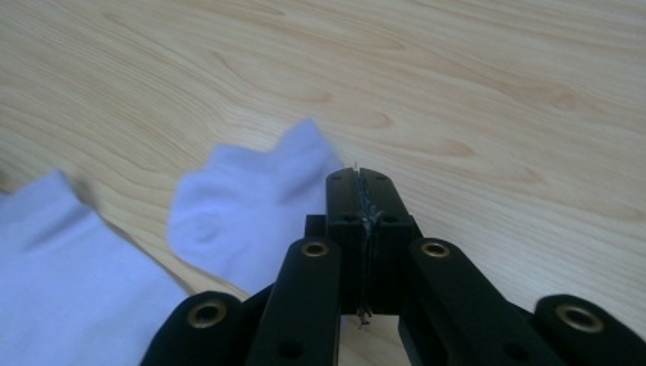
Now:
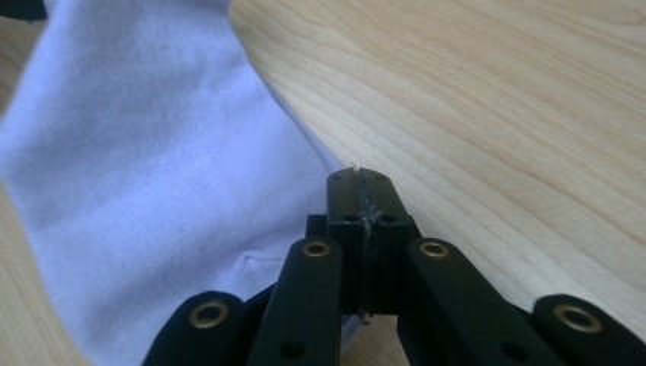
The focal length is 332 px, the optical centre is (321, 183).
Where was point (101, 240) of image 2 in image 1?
out of view
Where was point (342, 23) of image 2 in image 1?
[171, 166]
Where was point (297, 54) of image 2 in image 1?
[137, 201]
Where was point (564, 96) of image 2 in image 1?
hidden
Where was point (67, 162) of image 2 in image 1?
out of view
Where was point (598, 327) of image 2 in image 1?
on the gripper
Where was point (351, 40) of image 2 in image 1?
[179, 180]
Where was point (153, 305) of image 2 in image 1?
out of view
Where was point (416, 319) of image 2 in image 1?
on the gripper
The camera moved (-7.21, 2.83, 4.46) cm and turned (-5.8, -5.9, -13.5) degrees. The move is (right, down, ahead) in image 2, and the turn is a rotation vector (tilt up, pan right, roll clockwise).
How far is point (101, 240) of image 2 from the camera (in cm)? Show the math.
In image 1: out of view, so can't triangulate
Depth by eye ≈ 9.7 cm
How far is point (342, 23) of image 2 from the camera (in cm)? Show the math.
In image 1: (171, 166)
Lens distortion: small
Corrected for the turn = (171, 166) rotated by (5.8, 5.9, 13.5) degrees = (220, 104)
Disparity in x = 220 - 342 = -122 px
Pixels from centre = 220 - 321 = -101 px
Depth = (focal length × move right - pixels from centre × move ahead) / disparity = (332 × (-7.21) - (-101) × 4.46) / (-122) = (-2393.72 - (-450.46)) / (-122) = -1943.26 / (-122) = 15.9 cm
